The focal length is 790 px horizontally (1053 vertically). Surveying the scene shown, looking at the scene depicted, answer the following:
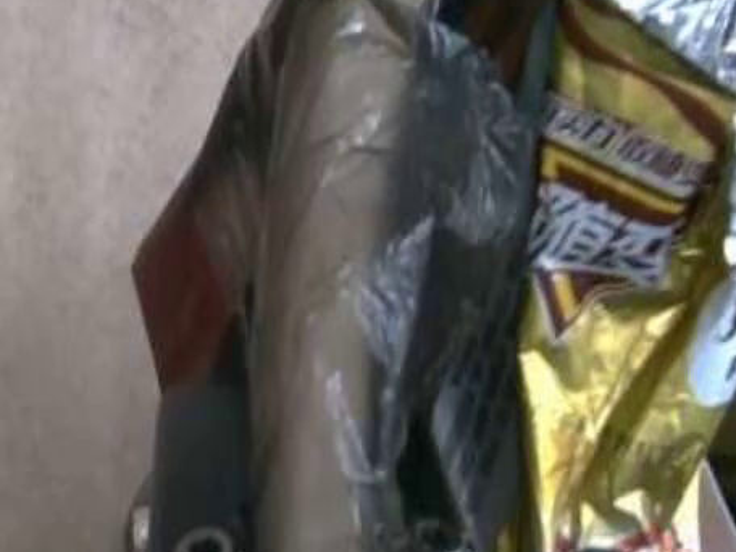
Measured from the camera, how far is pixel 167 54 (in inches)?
15.71

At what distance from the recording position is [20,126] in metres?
0.348

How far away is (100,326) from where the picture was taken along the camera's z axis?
0.346 metres

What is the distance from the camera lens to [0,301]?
32.5 centimetres

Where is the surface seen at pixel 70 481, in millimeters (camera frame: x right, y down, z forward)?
(-135, 70, 338)

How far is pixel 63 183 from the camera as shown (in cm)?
35.3

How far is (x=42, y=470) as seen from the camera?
0.329 m

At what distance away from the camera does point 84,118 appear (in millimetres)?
366

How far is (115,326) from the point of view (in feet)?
1.148

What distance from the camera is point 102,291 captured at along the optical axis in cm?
35.0
